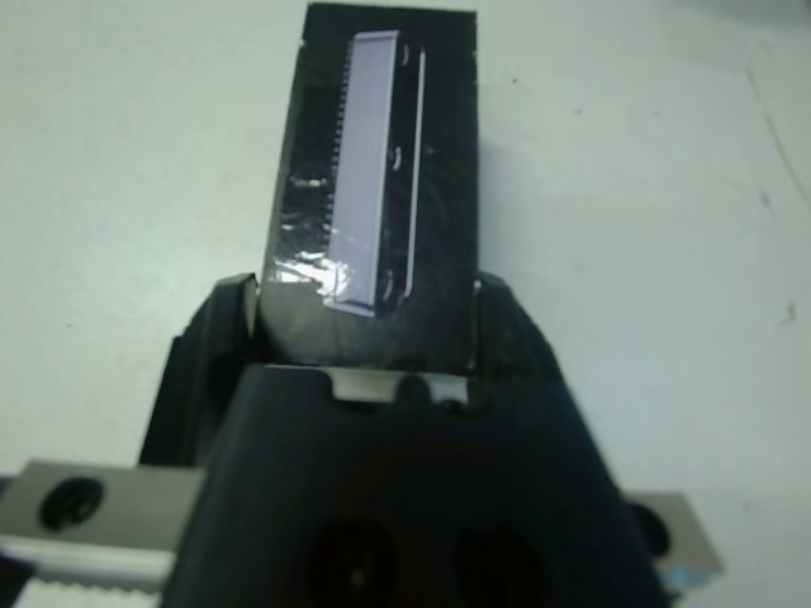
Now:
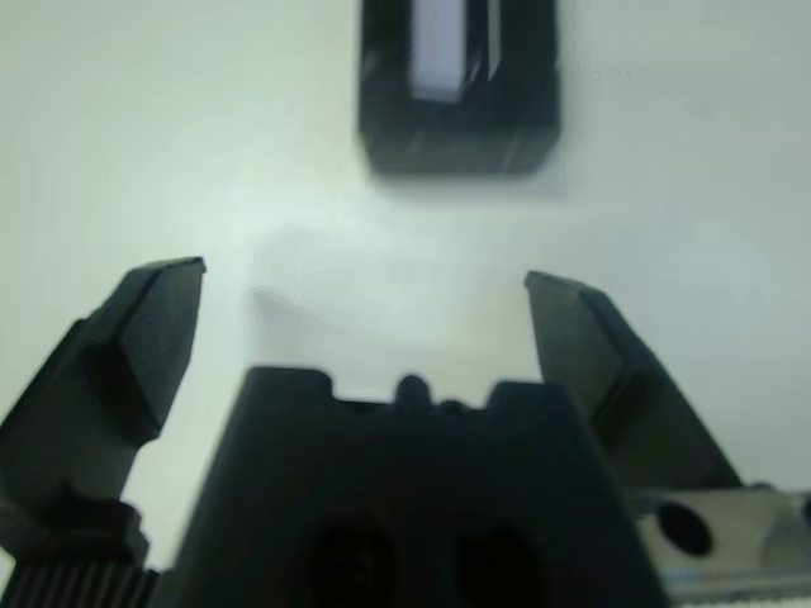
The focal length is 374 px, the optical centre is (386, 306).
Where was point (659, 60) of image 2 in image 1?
[554, 224]
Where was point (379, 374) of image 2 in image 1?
hidden
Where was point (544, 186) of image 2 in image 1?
hidden
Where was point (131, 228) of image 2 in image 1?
[24, 327]
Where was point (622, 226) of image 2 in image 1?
hidden
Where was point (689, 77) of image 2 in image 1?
[580, 241]
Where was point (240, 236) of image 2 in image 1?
[145, 347]
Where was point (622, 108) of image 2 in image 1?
[523, 263]
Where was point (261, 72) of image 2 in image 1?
[198, 190]
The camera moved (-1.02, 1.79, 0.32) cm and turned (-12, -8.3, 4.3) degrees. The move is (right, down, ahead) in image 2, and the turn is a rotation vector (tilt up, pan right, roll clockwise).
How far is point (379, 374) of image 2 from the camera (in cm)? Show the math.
Match in image 1: hidden, so can't triangulate
Depth by eye: about 13.4 cm
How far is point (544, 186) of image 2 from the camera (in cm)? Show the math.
Match in image 1: hidden, so can't triangulate
Depth by eye: about 13.1 cm
